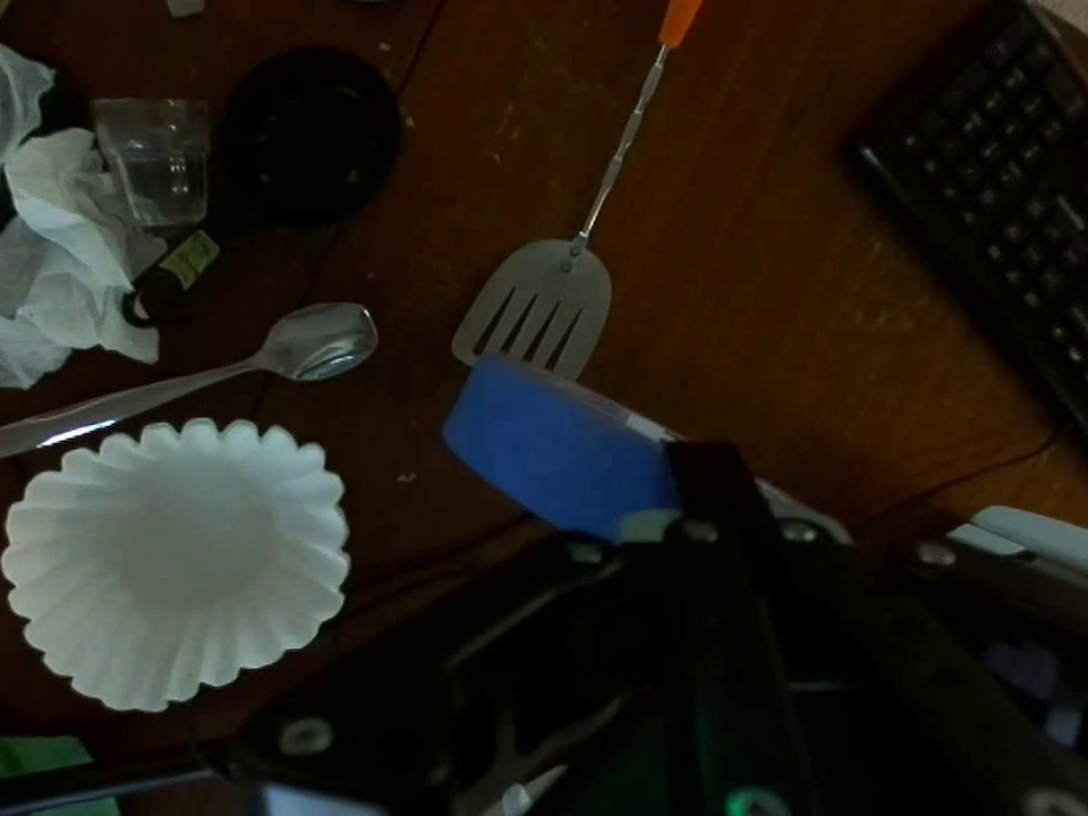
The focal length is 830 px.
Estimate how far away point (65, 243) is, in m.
0.398
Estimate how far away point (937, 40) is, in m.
0.485
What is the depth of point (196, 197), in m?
0.409
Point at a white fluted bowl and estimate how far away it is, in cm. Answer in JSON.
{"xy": [173, 562], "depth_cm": 45.2}
